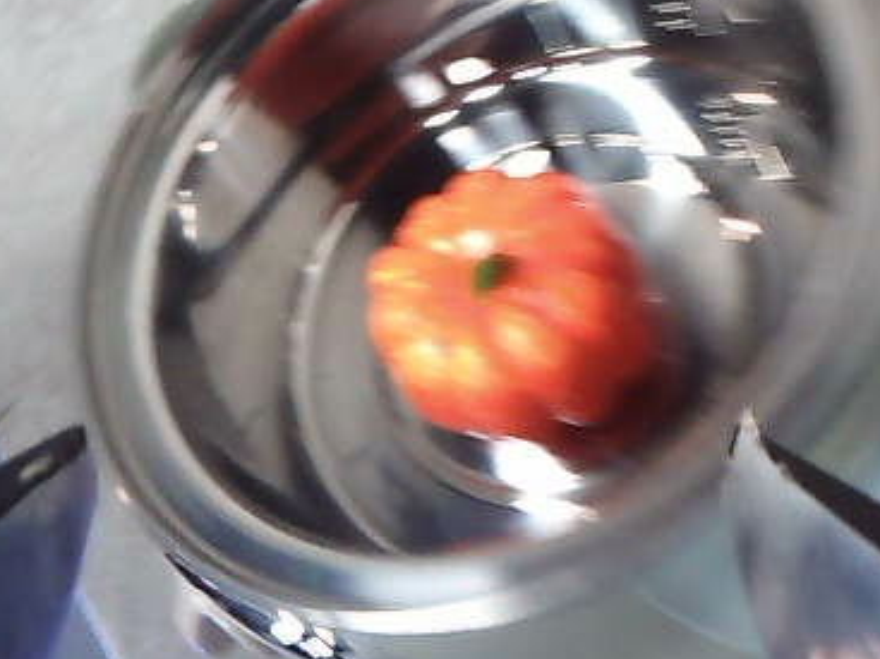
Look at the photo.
the orange pumpkin located at (514, 322) forward distance from tips along the tool axis (mm): 145
the orange pumpkin located at (514, 322) sideways distance from gripper (mm; use signs: + is left): -27
